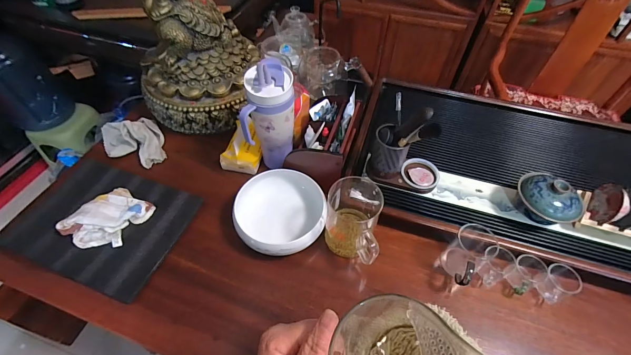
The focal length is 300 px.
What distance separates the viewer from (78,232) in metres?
0.612

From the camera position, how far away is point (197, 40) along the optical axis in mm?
758

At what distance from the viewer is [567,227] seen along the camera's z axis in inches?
25.14

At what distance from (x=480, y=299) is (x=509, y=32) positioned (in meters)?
1.230

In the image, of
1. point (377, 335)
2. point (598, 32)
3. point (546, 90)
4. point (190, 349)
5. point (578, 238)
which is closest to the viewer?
point (377, 335)

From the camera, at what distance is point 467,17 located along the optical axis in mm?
1784

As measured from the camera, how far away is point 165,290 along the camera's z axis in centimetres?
57.1

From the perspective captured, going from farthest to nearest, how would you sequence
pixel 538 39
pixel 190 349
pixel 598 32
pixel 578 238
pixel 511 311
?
pixel 538 39 → pixel 598 32 → pixel 578 238 → pixel 511 311 → pixel 190 349

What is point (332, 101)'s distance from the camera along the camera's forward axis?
0.740m

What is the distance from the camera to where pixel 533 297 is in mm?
592

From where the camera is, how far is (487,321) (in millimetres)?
566

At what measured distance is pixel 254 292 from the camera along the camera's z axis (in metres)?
0.575

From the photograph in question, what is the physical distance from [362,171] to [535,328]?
1.473ft

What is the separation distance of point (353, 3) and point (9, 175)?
2.250m

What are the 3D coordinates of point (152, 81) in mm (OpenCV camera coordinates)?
(-447, -264, 820)

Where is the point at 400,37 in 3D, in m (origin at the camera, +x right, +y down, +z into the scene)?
(0.561, -0.922, 1.972)

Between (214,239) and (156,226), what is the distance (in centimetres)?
13.2

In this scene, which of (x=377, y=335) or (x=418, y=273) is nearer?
(x=377, y=335)

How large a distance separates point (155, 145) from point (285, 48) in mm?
606

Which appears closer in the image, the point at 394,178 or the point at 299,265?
the point at 299,265

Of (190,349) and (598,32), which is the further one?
(598,32)

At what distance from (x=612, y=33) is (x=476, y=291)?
2011 mm

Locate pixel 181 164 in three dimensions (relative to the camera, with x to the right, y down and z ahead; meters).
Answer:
(-0.347, -0.034, 0.777)
